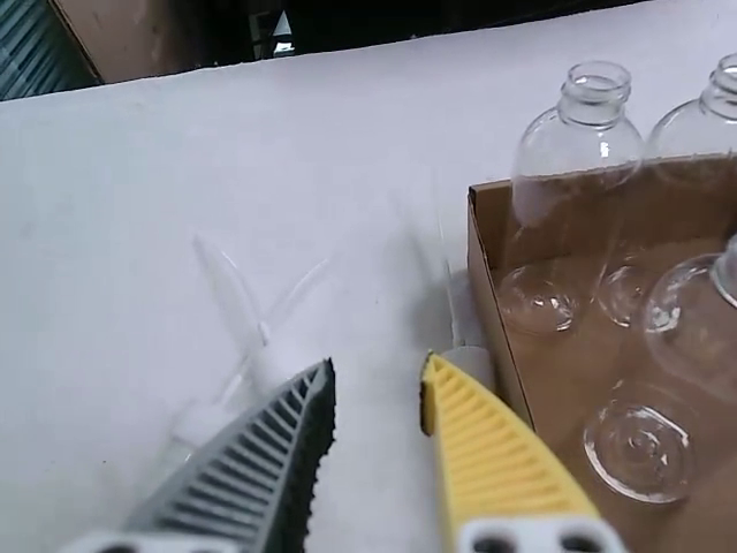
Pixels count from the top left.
camera-to-bottle at <576, 128> distance:
16.3 cm
measured depth of the point at <253, 106>:
37.5 cm
the point at <401, 205> observed depth:
29.4 cm
closest between the point at <316, 36> and the point at <602, 466>:
the point at <602, 466>
Euclidean the point at <259, 462>–the bottle at <576, 128>:
13.5 cm
